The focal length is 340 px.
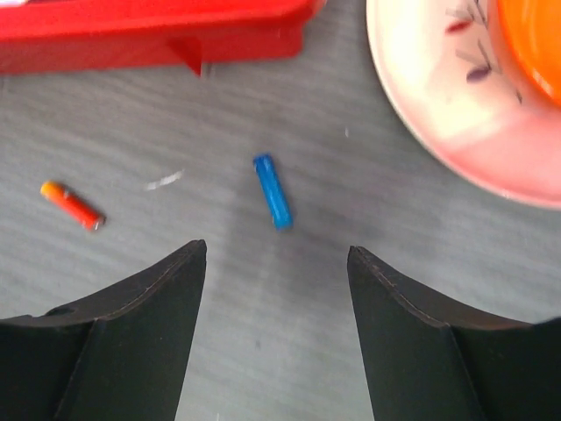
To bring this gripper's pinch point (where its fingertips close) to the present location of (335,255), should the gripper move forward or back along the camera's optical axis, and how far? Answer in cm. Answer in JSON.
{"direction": "forward", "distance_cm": 4.3}

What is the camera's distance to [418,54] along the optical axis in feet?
0.571

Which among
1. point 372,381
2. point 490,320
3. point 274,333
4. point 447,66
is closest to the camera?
point 490,320

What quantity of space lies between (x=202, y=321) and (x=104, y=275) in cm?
6.8

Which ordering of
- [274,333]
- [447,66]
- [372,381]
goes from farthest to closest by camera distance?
[274,333] → [447,66] → [372,381]

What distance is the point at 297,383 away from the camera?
19.5cm

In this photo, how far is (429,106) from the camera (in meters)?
0.174

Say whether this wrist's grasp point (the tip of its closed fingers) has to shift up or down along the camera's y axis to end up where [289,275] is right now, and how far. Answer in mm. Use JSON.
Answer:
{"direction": "down", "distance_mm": 19}

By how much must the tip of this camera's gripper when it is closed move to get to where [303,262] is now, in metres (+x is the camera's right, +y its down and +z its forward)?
(0.015, 0.012, 0.045)

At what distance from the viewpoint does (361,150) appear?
19.0cm

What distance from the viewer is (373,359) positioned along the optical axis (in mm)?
108

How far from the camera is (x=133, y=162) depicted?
0.208 metres

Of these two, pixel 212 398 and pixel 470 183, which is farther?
pixel 212 398

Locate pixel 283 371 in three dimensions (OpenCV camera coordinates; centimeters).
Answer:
(0.1, 9.3, 19.6)

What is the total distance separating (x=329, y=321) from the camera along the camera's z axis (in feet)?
0.633

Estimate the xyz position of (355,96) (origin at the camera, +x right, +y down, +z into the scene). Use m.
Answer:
(0.041, -0.063, 0.190)

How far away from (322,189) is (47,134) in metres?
0.177

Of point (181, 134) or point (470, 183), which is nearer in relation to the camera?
point (470, 183)

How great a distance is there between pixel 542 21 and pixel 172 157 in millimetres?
195

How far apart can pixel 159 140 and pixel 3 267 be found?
0.444 ft

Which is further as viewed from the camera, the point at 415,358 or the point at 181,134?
the point at 181,134

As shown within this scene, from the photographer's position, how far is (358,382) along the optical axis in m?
0.191

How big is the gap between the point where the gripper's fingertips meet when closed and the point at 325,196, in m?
0.057

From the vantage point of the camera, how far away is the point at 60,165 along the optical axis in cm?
21.5

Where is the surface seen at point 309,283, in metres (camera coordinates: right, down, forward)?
(0.016, 0.041, 0.194)

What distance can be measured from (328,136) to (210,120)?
69 millimetres

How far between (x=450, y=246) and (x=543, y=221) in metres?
0.048
